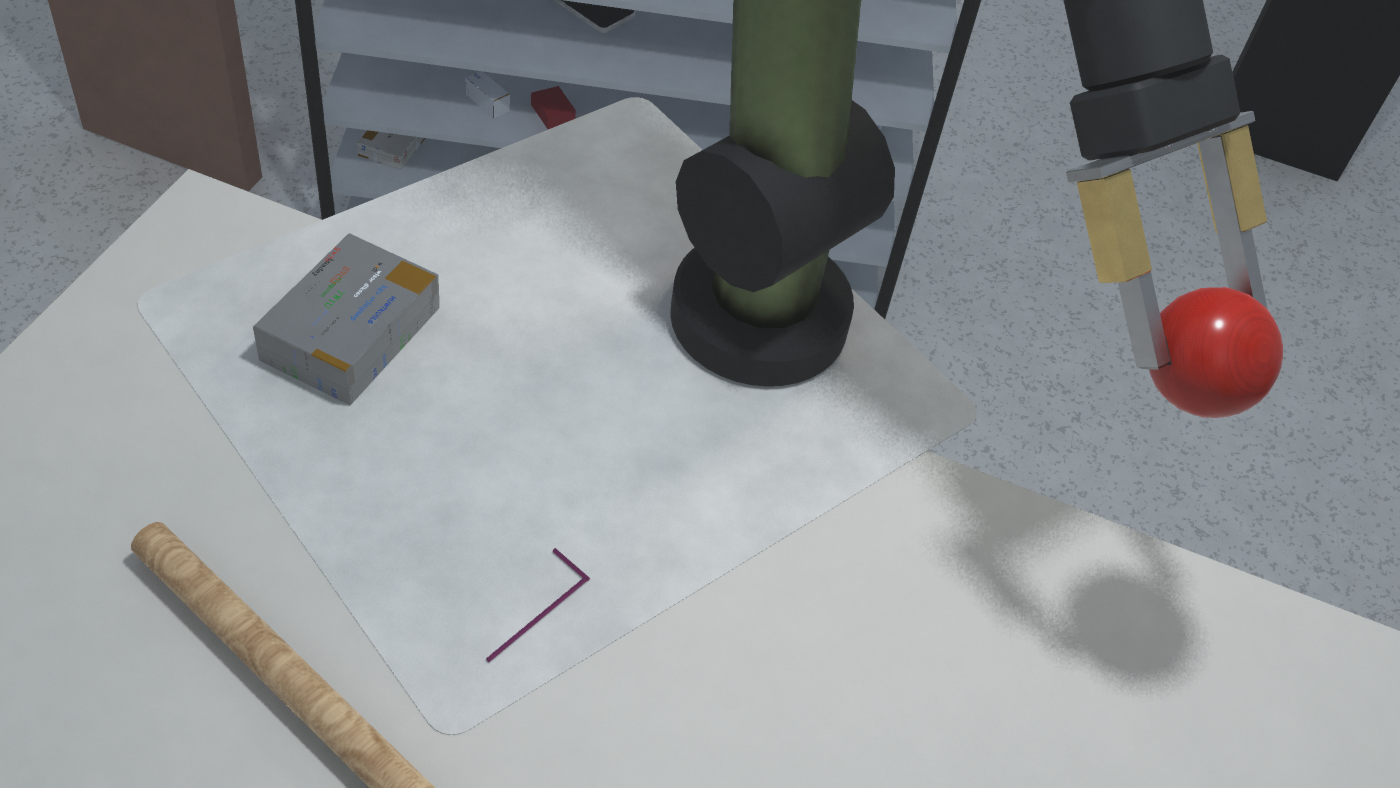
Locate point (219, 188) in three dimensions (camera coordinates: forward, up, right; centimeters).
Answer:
(112.0, 15.8, -36.9)

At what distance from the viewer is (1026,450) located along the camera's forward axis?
7.065 ft

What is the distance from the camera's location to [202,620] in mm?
867

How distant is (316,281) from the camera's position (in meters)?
1.019

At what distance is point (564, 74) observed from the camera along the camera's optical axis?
196.3cm

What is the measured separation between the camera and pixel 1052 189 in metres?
2.542

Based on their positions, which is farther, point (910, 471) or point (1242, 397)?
point (910, 471)

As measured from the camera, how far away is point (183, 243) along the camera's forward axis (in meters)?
1.079

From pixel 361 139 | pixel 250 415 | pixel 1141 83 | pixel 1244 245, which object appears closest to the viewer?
pixel 1141 83

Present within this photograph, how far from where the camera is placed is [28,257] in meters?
2.185

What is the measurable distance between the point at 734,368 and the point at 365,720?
14.17 inches

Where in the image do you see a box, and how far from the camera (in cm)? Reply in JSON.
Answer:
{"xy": [347, 318], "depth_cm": 100.0}

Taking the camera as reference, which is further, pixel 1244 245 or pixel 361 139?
pixel 361 139

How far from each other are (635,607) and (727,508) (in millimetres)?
101

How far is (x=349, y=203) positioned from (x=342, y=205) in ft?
0.057

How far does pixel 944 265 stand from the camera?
94.05 inches

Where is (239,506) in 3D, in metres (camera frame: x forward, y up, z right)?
(0.937, -0.072, -0.296)

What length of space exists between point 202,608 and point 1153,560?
615 millimetres
